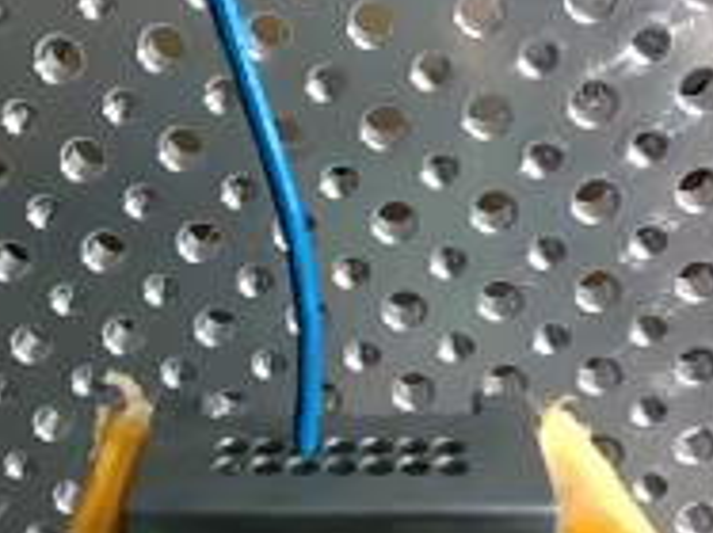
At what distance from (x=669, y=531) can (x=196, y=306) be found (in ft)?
0.395

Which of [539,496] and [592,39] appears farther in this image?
[592,39]

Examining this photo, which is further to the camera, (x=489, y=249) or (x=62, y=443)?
(x=62, y=443)

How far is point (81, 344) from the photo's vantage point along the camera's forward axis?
245 mm

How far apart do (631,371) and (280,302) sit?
0.251 ft

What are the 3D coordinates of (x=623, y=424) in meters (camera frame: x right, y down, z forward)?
(0.059, 0.035, 0.253)

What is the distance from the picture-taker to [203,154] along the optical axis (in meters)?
0.227

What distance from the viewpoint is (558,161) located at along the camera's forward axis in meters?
0.228

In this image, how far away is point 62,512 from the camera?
0.264m

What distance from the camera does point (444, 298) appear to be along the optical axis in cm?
24.0

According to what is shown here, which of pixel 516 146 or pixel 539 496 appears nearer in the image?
pixel 539 496

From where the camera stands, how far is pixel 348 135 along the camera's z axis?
0.740 ft

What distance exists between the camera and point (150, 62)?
8.67 inches

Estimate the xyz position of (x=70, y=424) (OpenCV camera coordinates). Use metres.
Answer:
(-0.064, 0.035, 0.254)

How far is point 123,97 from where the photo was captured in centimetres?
22.5

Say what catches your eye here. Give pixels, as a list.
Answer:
- blue cable (268, 146)

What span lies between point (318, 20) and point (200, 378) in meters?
0.082

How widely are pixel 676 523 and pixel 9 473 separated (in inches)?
6.03
